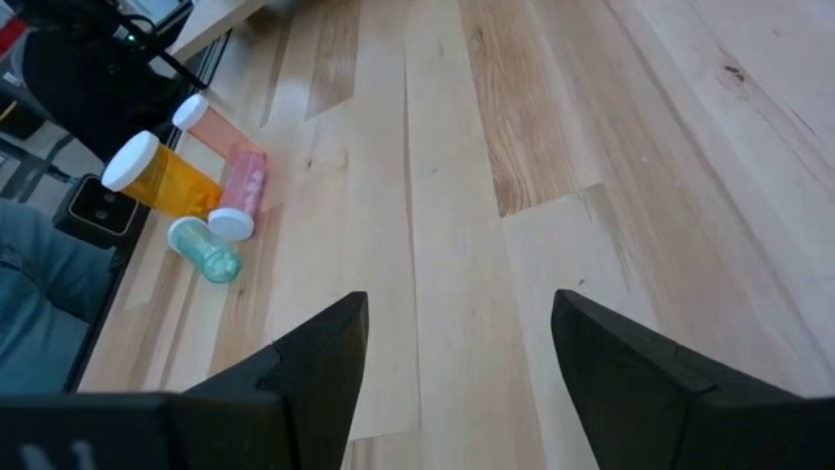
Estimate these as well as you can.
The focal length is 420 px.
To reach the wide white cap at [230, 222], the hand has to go left.
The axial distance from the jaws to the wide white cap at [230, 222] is 15.4cm.
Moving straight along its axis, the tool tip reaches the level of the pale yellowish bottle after 17.3cm.
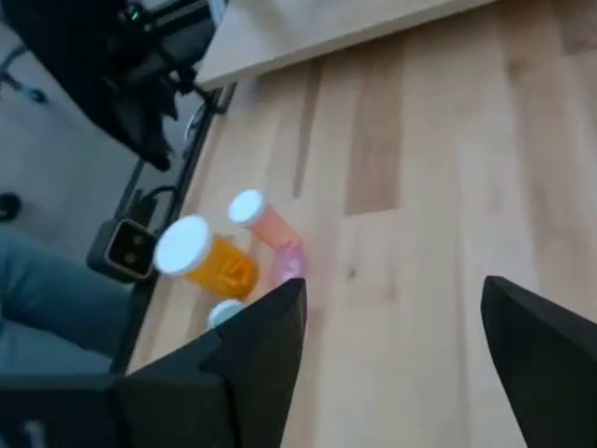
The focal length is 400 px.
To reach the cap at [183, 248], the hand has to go left.
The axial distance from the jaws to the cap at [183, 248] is 15.3cm.
